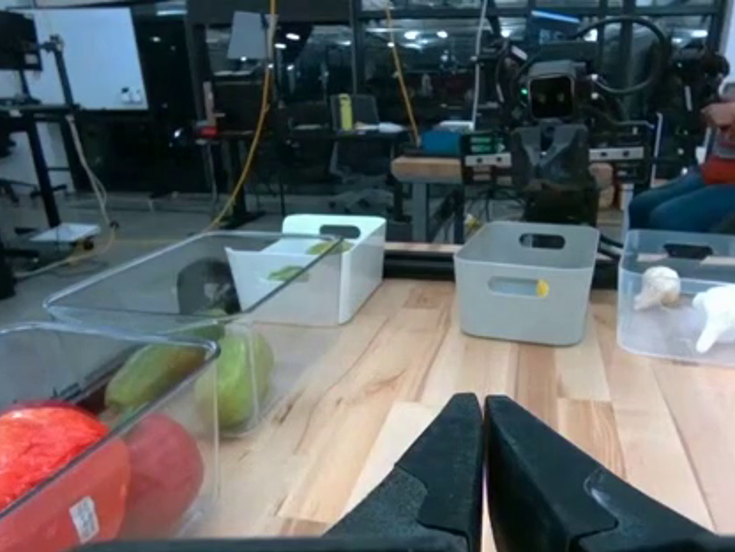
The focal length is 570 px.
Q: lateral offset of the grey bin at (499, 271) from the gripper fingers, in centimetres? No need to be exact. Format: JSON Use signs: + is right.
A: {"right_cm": 6}
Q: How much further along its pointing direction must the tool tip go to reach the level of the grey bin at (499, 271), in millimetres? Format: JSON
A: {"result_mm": 428}
